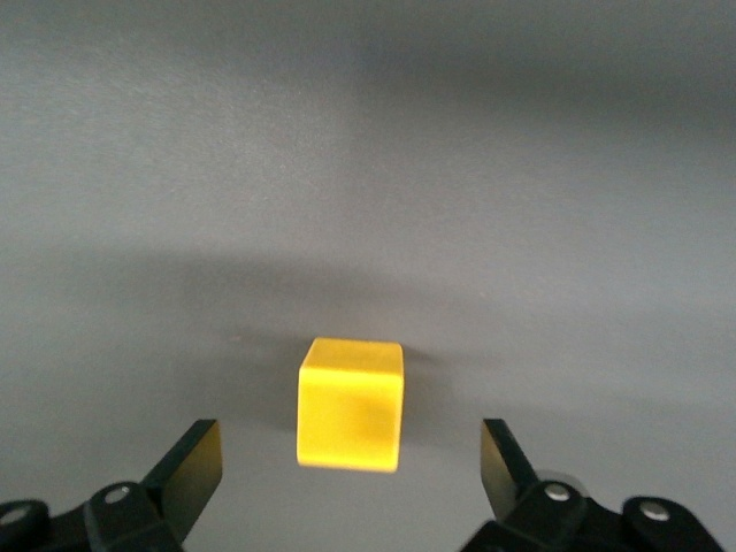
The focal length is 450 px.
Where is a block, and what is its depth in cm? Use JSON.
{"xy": [351, 380], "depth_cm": 20.8}
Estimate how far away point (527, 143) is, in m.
0.239
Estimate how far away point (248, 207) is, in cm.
24.8
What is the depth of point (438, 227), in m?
0.247
